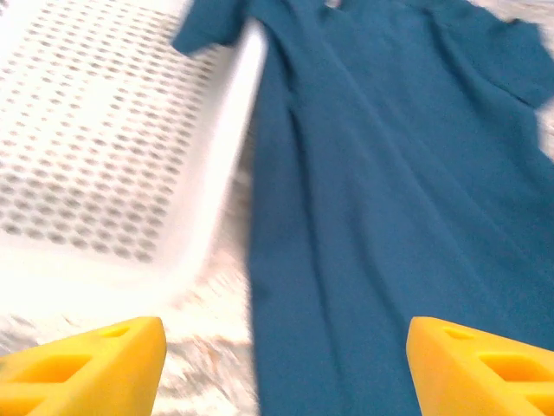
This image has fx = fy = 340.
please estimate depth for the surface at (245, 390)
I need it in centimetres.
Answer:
Seen from the camera, the surface at (245, 390) lies at a depth of 23.9 cm.
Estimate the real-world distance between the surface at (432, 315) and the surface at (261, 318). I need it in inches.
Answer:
The 3D distance between the surface at (432, 315) and the surface at (261, 318) comes to 5.3 in.
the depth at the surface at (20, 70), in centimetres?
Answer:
The distance from the camera to the surface at (20, 70) is 29.7 cm.
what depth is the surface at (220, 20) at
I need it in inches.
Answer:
Along the camera's viewing axis, the surface at (220, 20) is 10.4 in out.
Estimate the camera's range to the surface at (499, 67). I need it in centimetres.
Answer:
Seen from the camera, the surface at (499, 67) lies at a depth of 40.0 cm.
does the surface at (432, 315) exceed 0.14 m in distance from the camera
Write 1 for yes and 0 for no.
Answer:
1
